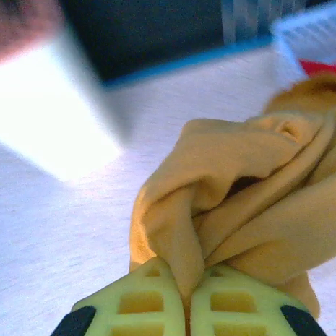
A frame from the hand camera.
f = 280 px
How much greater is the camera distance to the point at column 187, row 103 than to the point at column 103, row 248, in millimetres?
68 mm.
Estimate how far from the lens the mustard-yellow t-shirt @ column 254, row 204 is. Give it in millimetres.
About 86 mm.
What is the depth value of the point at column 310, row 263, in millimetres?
Its depth is about 82 mm.
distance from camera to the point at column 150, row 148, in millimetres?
403 mm from the camera.
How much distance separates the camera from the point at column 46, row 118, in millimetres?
Somewhere near 299 mm.
